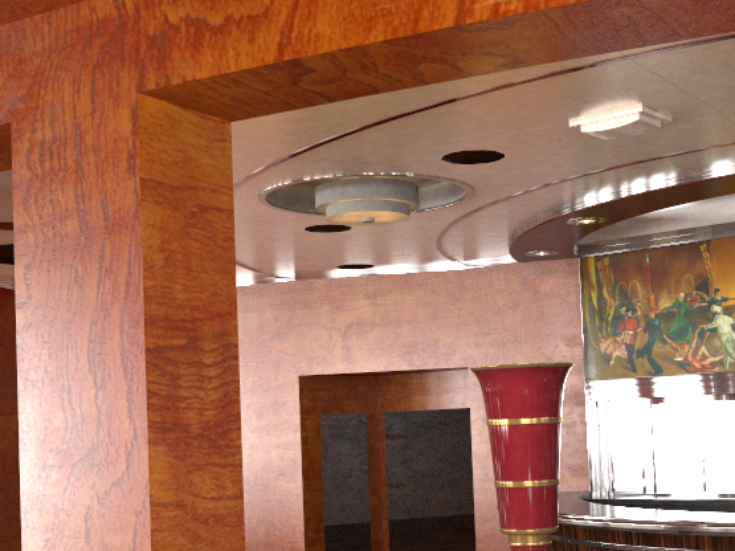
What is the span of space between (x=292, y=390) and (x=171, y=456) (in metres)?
11.5

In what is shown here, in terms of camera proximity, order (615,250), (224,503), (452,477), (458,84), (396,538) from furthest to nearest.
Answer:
(452,477)
(396,538)
(615,250)
(458,84)
(224,503)

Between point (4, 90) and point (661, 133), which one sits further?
point (661, 133)

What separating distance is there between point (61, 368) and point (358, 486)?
69.5 feet

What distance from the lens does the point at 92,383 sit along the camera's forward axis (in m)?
2.25

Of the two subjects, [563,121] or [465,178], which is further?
[465,178]

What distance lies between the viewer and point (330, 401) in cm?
1395

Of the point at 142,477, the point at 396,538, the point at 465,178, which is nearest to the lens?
the point at 142,477

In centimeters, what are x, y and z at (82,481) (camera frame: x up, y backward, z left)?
(-39, -224, 53)

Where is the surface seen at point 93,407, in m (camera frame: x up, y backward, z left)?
(-0.25, -2.24, 0.51)

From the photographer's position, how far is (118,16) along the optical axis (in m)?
2.28

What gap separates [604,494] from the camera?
1234cm

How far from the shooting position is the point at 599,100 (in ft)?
21.7

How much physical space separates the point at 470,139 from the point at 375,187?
1.48m

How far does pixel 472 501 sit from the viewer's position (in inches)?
940

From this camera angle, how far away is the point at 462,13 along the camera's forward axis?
190 centimetres

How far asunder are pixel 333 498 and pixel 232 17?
69.7 feet

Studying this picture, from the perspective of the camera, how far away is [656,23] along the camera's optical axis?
1907mm

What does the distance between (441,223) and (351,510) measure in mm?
13516

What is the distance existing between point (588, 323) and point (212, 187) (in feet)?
34.2

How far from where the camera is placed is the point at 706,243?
38.0 feet

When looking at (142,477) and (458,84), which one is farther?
(458,84)

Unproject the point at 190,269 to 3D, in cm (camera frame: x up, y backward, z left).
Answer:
(1, -231, 34)
